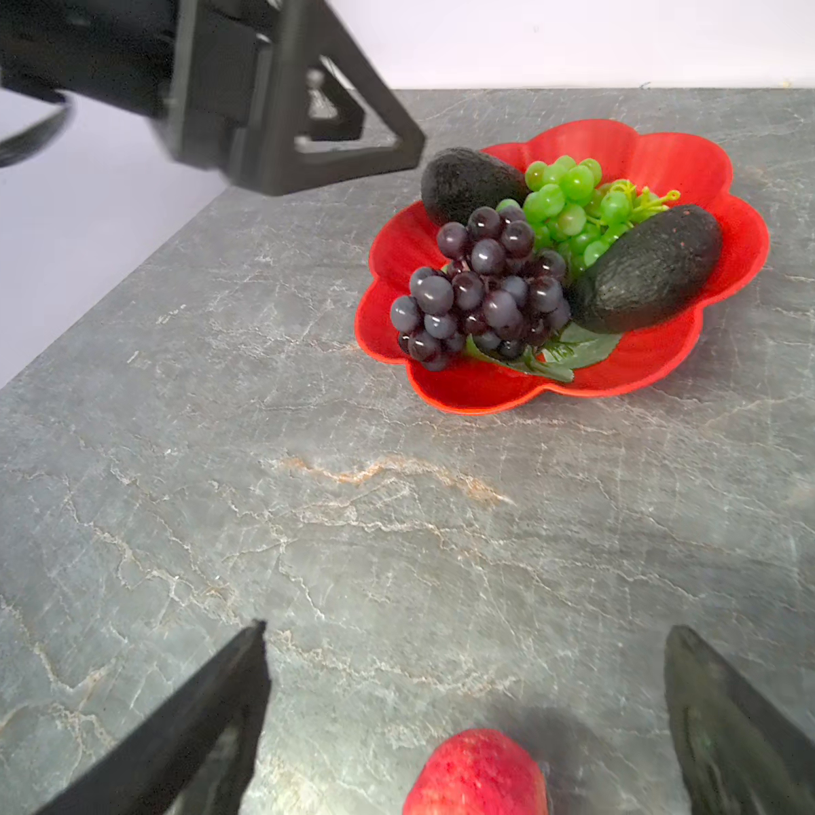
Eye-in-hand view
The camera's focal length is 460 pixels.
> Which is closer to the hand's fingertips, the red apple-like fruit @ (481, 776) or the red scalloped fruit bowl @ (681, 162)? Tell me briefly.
Closer one's the red apple-like fruit.
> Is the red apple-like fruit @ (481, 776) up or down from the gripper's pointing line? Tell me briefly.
You'd move down.
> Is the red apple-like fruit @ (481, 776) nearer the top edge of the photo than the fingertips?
No.
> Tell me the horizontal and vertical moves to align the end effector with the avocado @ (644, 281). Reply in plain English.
4.0 inches right and 1.0 inches up in the end effector's frame.
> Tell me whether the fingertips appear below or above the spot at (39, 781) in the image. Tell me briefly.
The fingertips appear above the spot at (39, 781) in the image.
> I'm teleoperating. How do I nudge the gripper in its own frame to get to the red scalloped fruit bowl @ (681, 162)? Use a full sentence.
It's 5.9 inches right, 3.1 inches up and 10.7 inches forward in the gripper's frame.
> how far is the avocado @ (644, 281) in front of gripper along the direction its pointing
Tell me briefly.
Roughly 7.4 inches ahead of the tips.
